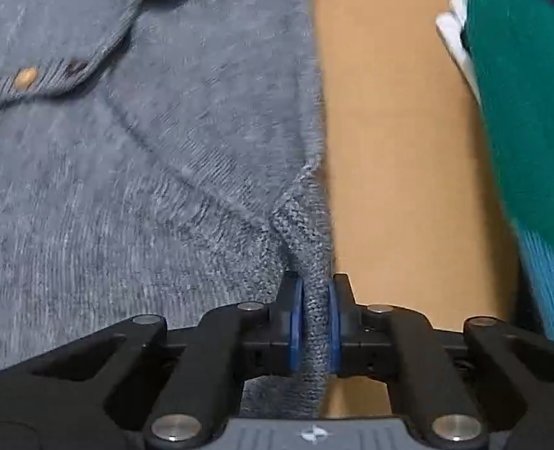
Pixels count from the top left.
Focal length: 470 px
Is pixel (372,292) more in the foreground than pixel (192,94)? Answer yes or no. yes
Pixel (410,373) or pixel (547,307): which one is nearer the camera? pixel (410,373)
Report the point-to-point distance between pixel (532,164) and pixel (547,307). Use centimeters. about 5.2 centimeters
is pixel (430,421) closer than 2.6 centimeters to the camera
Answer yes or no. no
